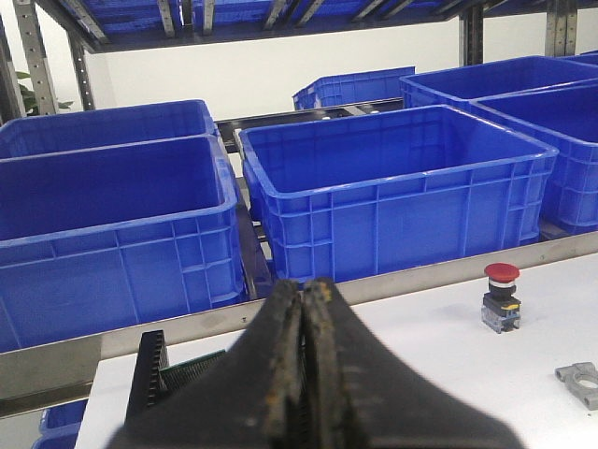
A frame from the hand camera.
From the camera's viewpoint, is the spot at pixel (218, 253) closer in than the spot at pixel (275, 305)? Yes or no?
=> No.
am i right that the spot at pixel (320, 375) is further from camera than the spot at pixel (418, 221)
Yes or no?
=> No.
Between the spot at pixel (411, 104) and the spot at pixel (367, 278), which is at greater depth?
=> The spot at pixel (411, 104).
